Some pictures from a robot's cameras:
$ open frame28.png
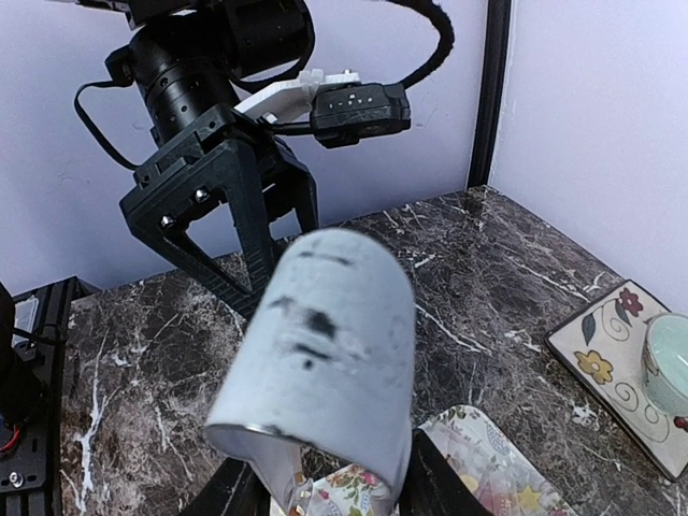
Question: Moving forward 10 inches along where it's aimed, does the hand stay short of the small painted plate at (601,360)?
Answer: Nope

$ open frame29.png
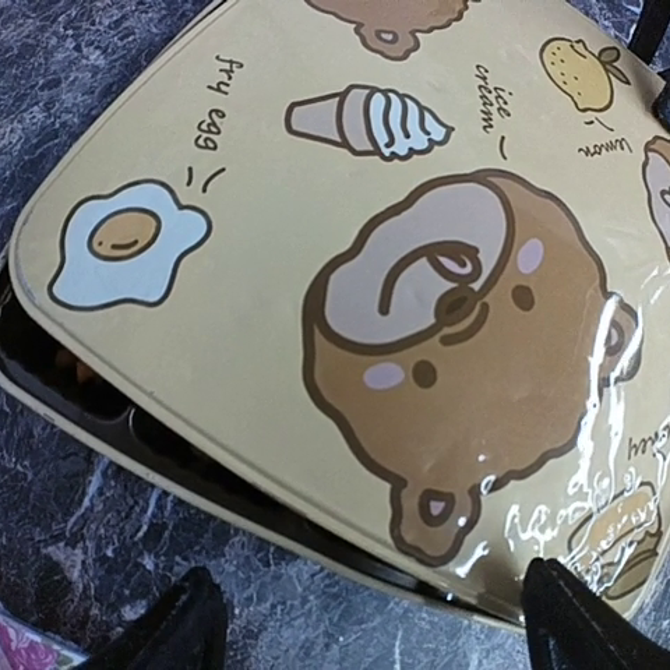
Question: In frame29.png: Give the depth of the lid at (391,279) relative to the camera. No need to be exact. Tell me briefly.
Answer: Estimated at 4 inches.

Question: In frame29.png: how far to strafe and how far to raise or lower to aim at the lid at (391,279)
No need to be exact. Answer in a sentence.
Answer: Move the gripper 0 inches right and 2 inches up.

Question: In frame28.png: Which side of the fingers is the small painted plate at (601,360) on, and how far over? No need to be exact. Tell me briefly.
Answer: Estimate: 11 inches right.

